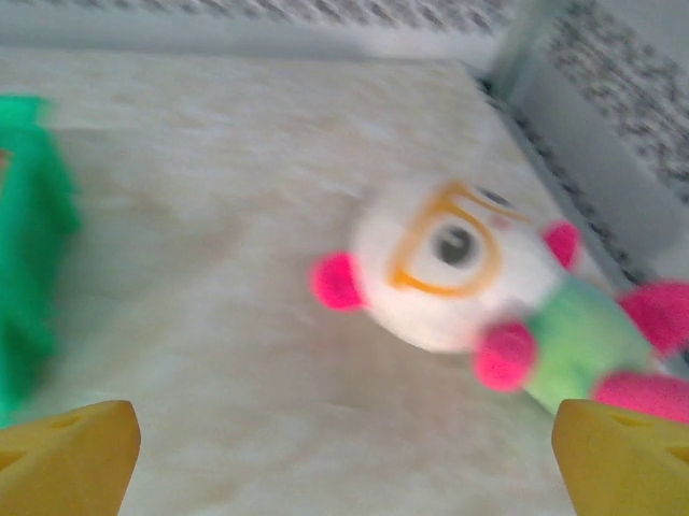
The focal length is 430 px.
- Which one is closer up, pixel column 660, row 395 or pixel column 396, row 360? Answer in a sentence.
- When pixel column 660, row 395 and pixel column 396, row 360 are compared by distance to the camera, the closer is pixel column 660, row 395.
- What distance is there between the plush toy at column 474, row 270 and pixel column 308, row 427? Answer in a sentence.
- The distance from the plush toy at column 474, row 270 to pixel column 308, row 427 is 121 millimeters.
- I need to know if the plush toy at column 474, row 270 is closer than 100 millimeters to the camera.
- no
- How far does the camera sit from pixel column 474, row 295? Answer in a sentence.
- Seen from the camera, pixel column 474, row 295 lies at a depth of 214 millimeters.
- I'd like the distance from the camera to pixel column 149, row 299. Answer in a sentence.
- From where the picture was taken, pixel column 149, row 299 is about 260 millimeters away.
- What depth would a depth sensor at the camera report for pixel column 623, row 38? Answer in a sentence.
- From the viewpoint of this photo, pixel column 623, row 38 is 381 millimeters away.
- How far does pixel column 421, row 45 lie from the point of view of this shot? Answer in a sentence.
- The camera sees pixel column 421, row 45 at a depth of 491 millimeters.
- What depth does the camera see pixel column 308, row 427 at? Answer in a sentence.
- The range from the camera to pixel column 308, row 427 is 227 millimeters.
